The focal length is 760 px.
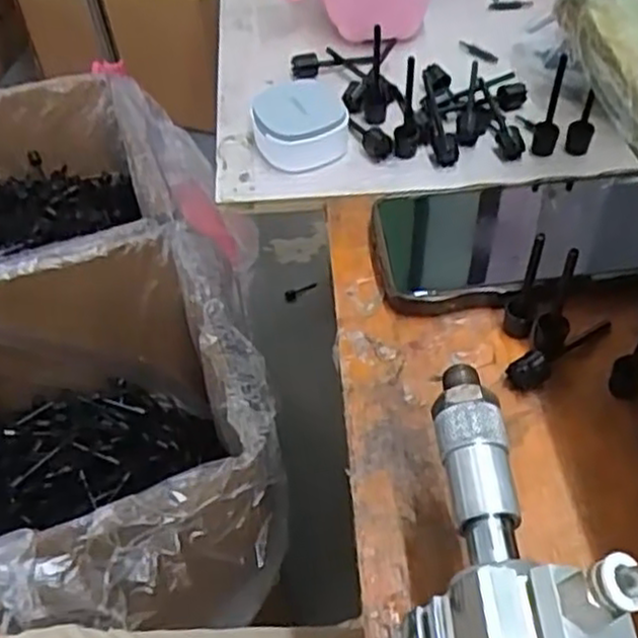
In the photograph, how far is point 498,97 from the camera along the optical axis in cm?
48.5

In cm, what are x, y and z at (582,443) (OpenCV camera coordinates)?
(11.9, 5.6, 33.7)

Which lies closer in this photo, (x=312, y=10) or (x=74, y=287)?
(x=312, y=10)

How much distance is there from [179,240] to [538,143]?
0.444m

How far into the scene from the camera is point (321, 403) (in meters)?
1.359

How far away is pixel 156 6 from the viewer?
141.1cm

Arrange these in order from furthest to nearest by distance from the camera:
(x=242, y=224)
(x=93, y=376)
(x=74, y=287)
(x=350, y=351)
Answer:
1. (x=242, y=224)
2. (x=93, y=376)
3. (x=74, y=287)
4. (x=350, y=351)

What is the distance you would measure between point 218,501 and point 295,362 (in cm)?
72.5

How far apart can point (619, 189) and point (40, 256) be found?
0.560m

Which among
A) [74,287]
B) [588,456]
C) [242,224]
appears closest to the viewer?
[588,456]

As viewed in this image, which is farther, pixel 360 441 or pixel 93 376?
pixel 93 376

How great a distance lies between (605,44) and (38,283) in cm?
64.0

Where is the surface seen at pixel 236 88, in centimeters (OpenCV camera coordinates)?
(-5.6, -15.6, 52.1)

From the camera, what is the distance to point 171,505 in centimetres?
59.9

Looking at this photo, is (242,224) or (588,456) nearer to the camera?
(588,456)

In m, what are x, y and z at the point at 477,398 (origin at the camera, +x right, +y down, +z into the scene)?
(0.055, 0.028, 0.263)

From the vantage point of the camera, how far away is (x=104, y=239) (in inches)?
31.40

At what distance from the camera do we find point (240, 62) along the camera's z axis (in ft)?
1.759

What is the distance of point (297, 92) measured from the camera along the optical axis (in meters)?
0.470

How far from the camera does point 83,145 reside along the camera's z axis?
103.8cm

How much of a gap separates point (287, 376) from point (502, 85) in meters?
0.916

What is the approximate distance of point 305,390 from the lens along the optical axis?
1353mm

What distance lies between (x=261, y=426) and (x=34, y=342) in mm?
329
